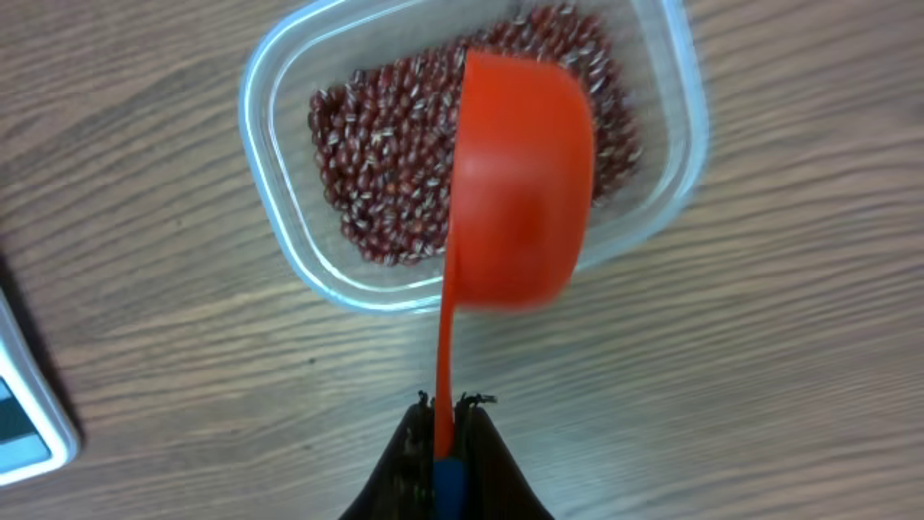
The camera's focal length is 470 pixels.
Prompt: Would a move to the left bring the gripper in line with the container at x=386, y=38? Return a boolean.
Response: true

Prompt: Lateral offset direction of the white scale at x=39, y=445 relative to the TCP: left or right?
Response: left

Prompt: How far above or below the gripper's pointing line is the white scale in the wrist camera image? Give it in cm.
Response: down by 12.6 cm

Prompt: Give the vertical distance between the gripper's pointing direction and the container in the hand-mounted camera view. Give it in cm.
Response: up by 7.3 cm

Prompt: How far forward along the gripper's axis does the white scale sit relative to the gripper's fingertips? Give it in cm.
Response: about 11.3 cm

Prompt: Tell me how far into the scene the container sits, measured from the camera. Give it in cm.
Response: about 20.7 cm

